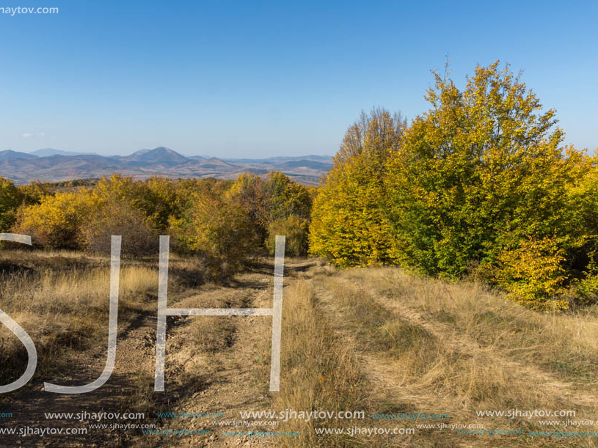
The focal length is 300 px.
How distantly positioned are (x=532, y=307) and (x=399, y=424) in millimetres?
8922

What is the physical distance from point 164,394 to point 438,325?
685 centimetres

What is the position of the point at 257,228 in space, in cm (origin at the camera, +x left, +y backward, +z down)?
(541, -3866, 58)

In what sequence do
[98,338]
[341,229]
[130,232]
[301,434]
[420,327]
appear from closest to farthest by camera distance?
[301,434], [98,338], [420,327], [130,232], [341,229]

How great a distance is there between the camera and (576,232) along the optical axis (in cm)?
1230

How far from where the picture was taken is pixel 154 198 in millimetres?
37669

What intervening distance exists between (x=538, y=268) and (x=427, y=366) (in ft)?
24.3

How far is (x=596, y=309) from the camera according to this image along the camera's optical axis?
10.4 metres

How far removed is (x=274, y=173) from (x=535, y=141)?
131 feet

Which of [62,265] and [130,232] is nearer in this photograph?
[62,265]

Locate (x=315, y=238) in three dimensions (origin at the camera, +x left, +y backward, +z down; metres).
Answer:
(-1.36, -26.64, 1.30)

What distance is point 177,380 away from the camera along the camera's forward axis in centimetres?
557

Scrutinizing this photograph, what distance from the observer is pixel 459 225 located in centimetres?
1318

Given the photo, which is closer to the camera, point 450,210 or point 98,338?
point 98,338

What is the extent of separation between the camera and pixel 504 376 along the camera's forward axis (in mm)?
5331

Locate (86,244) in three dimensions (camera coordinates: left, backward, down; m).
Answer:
(15.76, -21.93, 1.54)

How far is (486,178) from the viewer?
1200 centimetres

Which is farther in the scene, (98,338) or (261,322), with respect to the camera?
(261,322)

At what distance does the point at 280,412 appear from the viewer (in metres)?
4.44

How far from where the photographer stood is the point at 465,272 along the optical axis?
1375 centimetres

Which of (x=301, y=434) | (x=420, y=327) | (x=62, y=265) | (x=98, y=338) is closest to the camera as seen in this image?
(x=301, y=434)

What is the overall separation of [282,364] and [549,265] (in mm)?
9982

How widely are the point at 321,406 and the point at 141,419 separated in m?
2.62
